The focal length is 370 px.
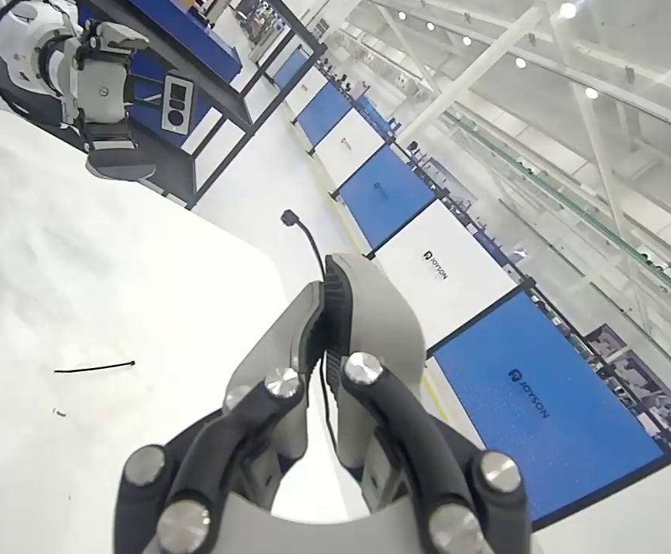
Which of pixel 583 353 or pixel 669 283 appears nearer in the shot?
pixel 583 353

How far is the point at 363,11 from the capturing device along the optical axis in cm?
667.3

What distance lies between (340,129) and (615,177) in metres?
4.325

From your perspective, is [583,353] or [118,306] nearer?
[118,306]

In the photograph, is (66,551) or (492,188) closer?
(66,551)

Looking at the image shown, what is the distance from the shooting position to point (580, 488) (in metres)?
2.350

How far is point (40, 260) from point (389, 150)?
4654 mm

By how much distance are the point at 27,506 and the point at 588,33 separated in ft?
22.736

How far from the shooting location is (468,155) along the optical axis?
632.8 cm

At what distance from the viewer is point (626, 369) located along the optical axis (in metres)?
5.416

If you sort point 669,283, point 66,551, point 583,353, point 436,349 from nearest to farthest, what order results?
point 66,551, point 583,353, point 436,349, point 669,283

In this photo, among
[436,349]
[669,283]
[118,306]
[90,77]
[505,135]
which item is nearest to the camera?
[90,77]

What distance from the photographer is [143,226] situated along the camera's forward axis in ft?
1.993

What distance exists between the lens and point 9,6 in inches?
12.46

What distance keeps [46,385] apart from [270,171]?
3.884m

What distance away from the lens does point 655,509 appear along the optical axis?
2.050 meters

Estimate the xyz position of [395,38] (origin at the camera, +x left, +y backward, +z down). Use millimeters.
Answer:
(-1139, -6632, -4390)

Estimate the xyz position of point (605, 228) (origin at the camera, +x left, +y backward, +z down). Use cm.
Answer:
(-404.6, -556.4, -73.4)

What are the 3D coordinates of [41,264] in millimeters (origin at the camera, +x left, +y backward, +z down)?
(356, -404, -16)

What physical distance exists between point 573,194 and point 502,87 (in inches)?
82.77

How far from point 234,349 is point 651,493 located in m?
2.771

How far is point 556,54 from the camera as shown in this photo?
5214mm

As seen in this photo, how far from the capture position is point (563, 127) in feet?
19.074
